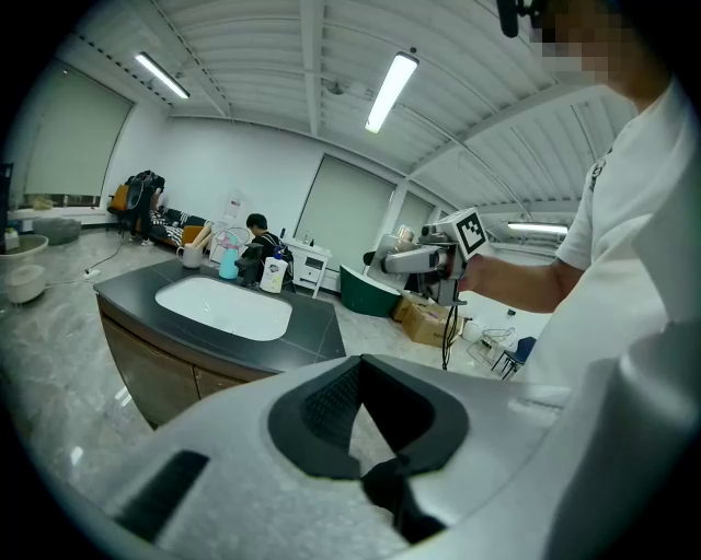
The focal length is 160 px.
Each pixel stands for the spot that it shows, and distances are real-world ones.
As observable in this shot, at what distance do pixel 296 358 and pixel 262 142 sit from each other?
12.662 ft

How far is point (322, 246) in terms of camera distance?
3213mm

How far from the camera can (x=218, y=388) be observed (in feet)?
0.991

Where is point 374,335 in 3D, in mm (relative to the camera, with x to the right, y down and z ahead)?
(283, 820, 2293)

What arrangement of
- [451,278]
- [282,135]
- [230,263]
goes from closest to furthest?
1. [451,278]
2. [230,263]
3. [282,135]

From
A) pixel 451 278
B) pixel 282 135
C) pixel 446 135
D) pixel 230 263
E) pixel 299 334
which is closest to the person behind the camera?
pixel 451 278

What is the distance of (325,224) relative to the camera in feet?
10.260

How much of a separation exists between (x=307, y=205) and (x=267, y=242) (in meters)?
1.645

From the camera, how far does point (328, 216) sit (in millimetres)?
3097

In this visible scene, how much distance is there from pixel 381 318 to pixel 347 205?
2306 mm

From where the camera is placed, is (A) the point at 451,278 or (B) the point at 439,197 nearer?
(A) the point at 451,278

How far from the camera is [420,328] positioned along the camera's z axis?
246.9 centimetres

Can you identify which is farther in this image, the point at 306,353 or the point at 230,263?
the point at 230,263

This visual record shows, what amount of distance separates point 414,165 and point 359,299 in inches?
107.59

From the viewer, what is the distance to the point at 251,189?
2.609 meters

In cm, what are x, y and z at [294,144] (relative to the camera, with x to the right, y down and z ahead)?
(-115.6, -257.2, 256.3)

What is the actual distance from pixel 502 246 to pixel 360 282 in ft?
12.891

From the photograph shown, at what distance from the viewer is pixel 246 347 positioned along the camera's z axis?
1.126 ft

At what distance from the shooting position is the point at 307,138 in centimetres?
257.3

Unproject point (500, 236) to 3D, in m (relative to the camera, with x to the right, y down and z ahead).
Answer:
(3.885, -1.114, 3.506)

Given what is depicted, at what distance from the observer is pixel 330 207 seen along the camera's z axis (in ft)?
10.048

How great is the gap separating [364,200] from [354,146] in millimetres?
1077

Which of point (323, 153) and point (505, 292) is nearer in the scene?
point (505, 292)
